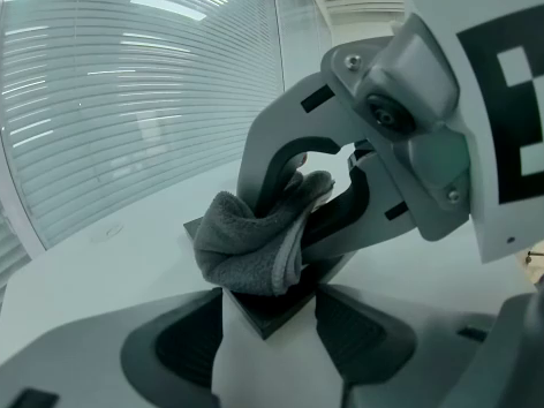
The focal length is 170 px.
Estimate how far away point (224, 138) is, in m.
0.537
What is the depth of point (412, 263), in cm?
13.0
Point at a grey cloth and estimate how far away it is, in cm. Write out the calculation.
Position in the image: (249, 246)
Edge pixels: (209, 206), (300, 239)
Size in pixels = sqrt((300 - 209)**2 + (239 - 206)**2) = 97 px
Actual size ~ 6.7 cm
Distance = focal length * actual size / size in pixels = 170 * 6.7 / 97 = 11.7 cm
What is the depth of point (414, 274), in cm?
11.8
